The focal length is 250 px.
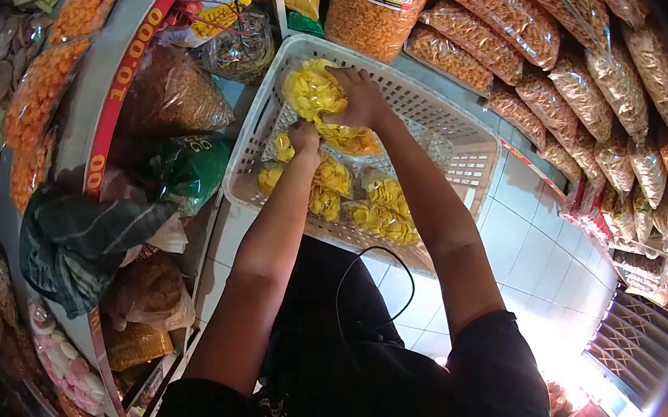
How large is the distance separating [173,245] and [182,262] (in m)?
0.225

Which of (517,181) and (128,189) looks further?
(517,181)

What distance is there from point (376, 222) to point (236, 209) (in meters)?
0.433

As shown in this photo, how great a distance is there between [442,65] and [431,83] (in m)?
0.075

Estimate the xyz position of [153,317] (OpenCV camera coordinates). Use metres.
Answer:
(-0.459, 0.286, 0.468)

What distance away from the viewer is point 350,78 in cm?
42.5

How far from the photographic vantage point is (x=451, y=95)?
540 mm

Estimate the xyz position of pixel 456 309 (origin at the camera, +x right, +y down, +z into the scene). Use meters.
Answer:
(0.150, 0.125, 0.262)

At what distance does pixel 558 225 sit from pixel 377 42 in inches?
46.34

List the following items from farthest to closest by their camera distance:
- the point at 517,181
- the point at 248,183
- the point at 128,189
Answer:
the point at 517,181 → the point at 248,183 → the point at 128,189

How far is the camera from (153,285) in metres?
0.491

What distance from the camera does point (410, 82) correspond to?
496mm

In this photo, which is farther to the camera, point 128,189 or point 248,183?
point 248,183

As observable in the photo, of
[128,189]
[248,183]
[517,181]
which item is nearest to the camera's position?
[128,189]

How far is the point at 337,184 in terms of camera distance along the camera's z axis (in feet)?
2.026

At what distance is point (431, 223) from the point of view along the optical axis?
0.339 metres

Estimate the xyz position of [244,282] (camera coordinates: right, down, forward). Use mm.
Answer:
(-115, 95, 296)

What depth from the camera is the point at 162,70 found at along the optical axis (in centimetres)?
30.9

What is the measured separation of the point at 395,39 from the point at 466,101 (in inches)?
10.95

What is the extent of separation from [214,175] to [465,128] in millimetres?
625

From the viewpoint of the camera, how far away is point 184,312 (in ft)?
1.804

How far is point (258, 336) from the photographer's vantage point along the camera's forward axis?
0.835 feet
